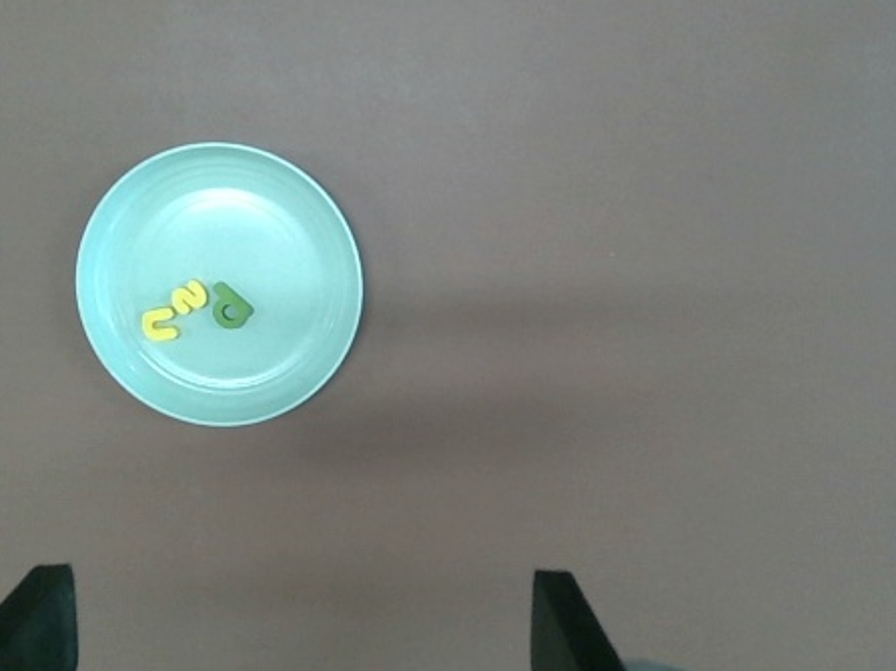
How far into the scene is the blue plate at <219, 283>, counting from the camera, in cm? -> 55.7 cm from the camera.
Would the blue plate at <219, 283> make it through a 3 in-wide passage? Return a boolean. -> False
